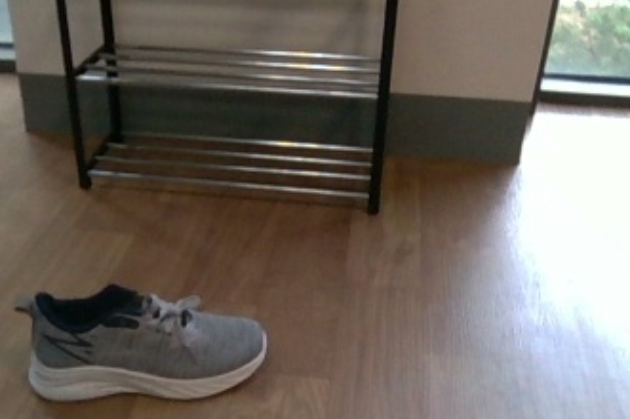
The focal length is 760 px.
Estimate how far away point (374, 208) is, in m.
1.22
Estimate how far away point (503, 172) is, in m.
1.34
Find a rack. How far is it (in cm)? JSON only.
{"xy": [284, 166], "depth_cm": 137.4}
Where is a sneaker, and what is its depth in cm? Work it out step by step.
Pixel: (118, 339)
Opposite edges: (33, 342), (265, 342)
Span in pixels = 265 − 33 = 232 px
Physical span ≈ 26.0 cm
Depth = focal length × physical span / span in pixels = 760 × 26.0 / 232 = 85.2 cm
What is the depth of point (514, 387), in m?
0.85
